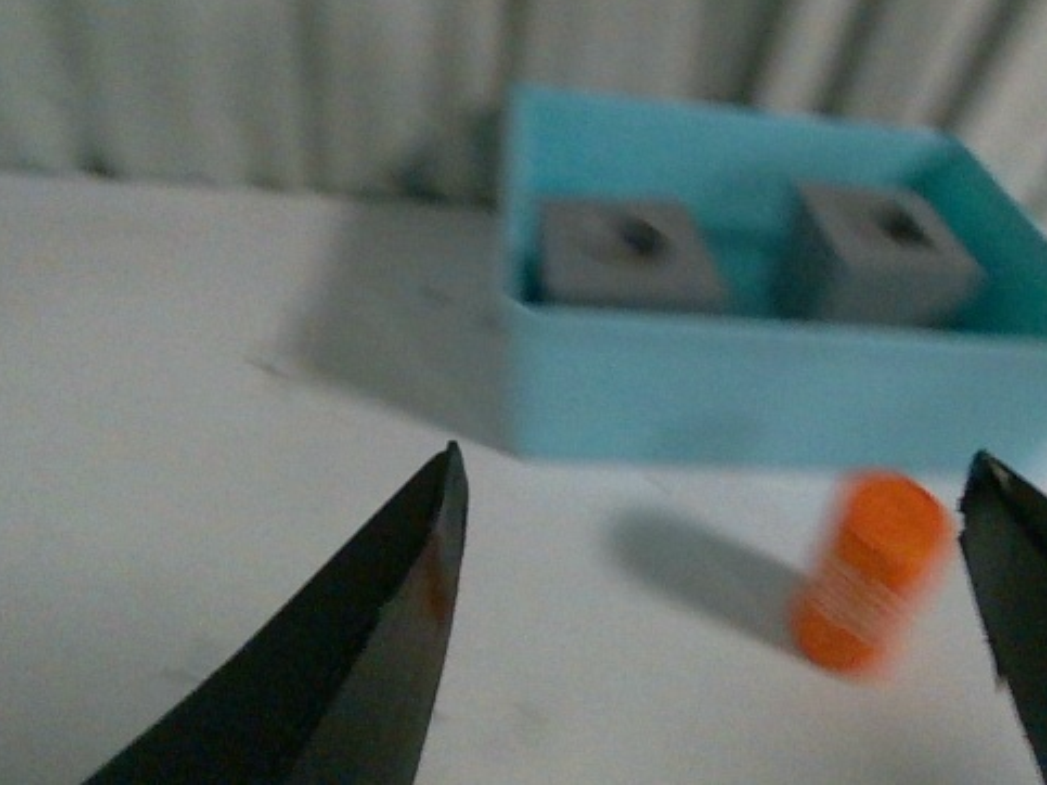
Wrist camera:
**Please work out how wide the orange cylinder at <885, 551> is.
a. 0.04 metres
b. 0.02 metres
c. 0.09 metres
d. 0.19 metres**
a. 0.04 metres

